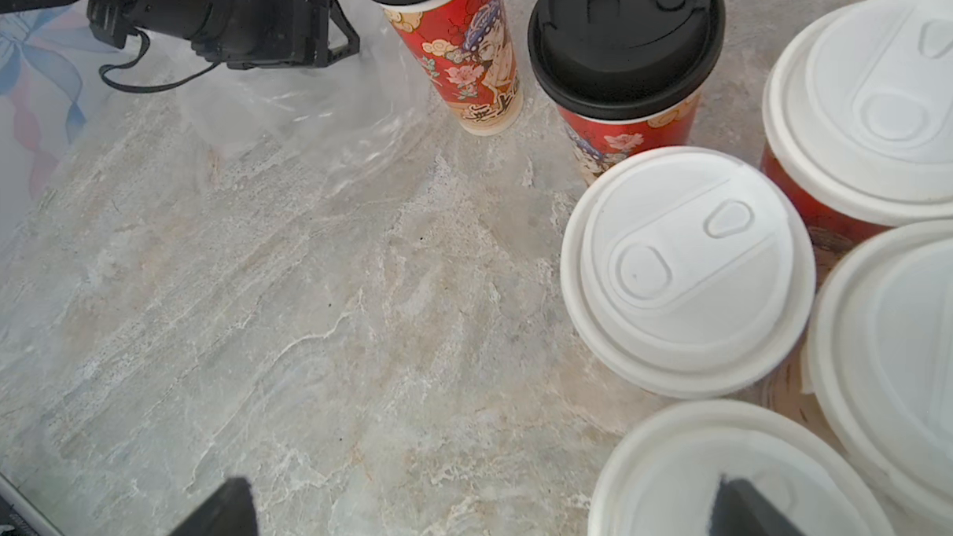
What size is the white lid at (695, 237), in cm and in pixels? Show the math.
True size ≈ 8.5 cm
Edge pixels: (657, 392), (717, 152)
Size in pixels = √((717 − 657)² + (392 − 152)²) = 247 px
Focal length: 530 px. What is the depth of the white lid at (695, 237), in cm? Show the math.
Distance = focal length × true size / size in pixels = 530 × 8.5 / 247 = 18.2 cm
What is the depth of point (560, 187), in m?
0.42
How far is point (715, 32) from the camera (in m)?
0.23
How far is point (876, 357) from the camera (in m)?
0.16
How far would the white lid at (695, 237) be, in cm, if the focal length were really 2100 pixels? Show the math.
Distance = focal length × true size / size in pixels = 2100 × 8.5 / 247 = 72.3 cm
